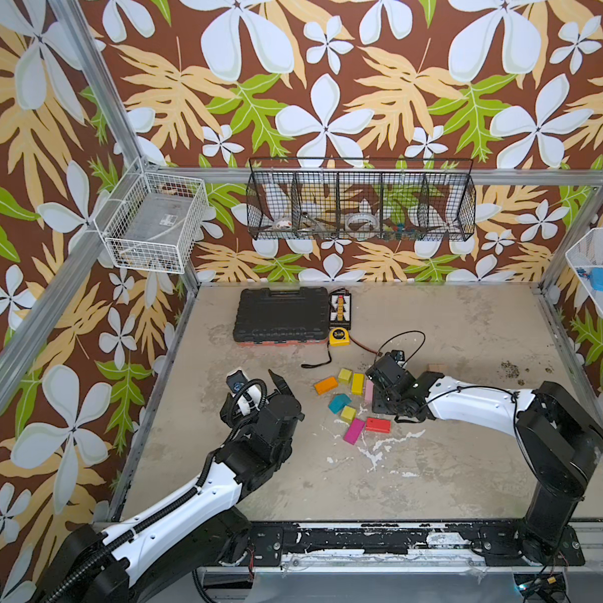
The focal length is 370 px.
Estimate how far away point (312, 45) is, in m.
0.742
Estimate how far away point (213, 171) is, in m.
0.957
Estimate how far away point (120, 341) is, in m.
0.876
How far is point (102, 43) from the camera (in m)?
0.743
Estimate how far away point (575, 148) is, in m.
0.912
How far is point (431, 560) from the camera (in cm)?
74.4
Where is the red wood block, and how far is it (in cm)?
(380, 425), 92.2 cm
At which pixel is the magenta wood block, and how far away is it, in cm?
(352, 434), 90.9 cm
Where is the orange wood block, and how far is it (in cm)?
(326, 385), 98.9 cm
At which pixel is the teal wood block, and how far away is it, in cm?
(338, 400), 93.7 cm
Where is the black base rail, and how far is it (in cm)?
(486, 543), 75.7 cm
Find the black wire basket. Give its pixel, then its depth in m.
(310, 198), 0.992 m
